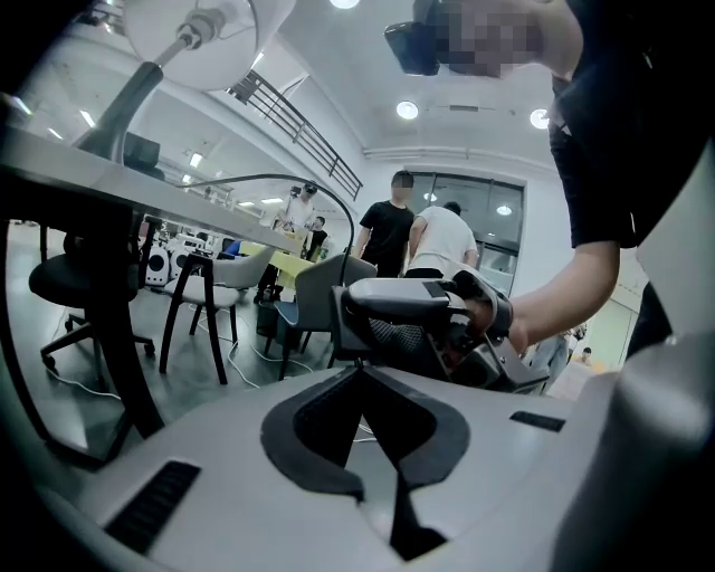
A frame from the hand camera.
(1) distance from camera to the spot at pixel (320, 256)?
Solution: Measured from the camera, the spot at pixel (320, 256) is 1.66 metres away.
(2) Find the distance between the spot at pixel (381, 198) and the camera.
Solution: The z-distance from the camera to the spot at pixel (381, 198) is 4.55 metres.
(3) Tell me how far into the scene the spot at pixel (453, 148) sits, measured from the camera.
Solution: Seen from the camera, the spot at pixel (453, 148) lies at a depth of 3.33 metres.
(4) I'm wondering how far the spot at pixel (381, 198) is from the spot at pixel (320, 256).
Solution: From the spot at pixel (320, 256) to the spot at pixel (381, 198) it is 3.81 metres.
